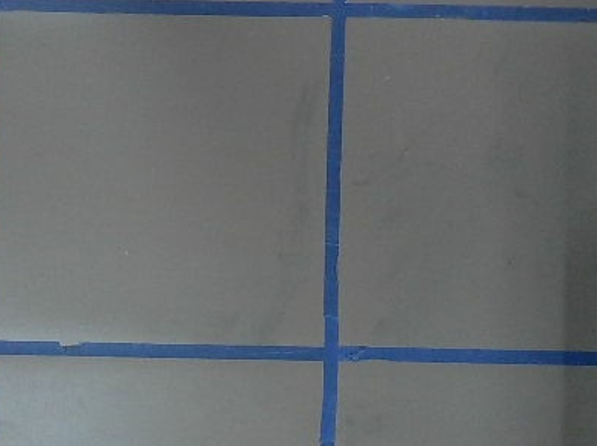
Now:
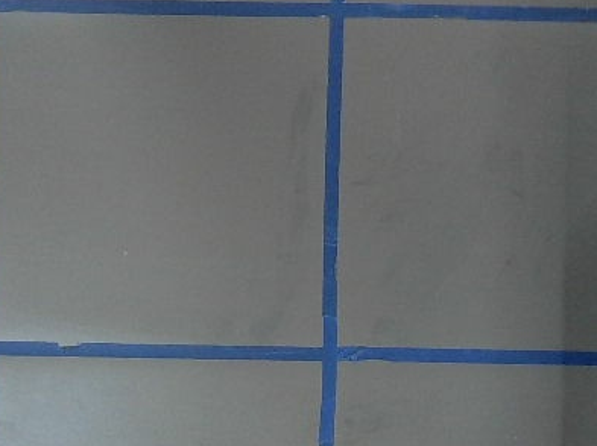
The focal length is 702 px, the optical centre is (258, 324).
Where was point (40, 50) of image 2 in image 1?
[42, 50]
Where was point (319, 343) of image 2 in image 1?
[320, 343]
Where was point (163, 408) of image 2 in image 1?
[164, 408]
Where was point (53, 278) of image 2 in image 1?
[55, 277]
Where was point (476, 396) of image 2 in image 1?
[477, 396]
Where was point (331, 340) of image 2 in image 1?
[333, 340]
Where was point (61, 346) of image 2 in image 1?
[62, 345]
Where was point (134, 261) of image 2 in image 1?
[135, 261]
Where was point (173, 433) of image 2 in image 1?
[175, 432]
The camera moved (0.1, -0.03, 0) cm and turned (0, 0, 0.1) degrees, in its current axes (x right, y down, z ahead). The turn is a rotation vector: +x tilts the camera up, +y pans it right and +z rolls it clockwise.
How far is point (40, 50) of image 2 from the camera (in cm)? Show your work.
Same point in image 1: (42, 50)
Lens distortion: small
Corrected for the turn = (42, 50) rotated by (0, 0, -0.1) degrees = (42, 50)
Parallax in x = 42 - 40 = 2 px, too small to triangulate
Depth ≈ 48.6 cm
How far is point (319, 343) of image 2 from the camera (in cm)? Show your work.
Same point in image 1: (320, 343)
Lens distortion: small
Corrected for the turn = (320, 343) rotated by (0, 0, -0.1) degrees = (320, 343)
Parallax in x = 320 - 319 = 1 px, too small to triangulate
Depth ≈ 49.3 cm
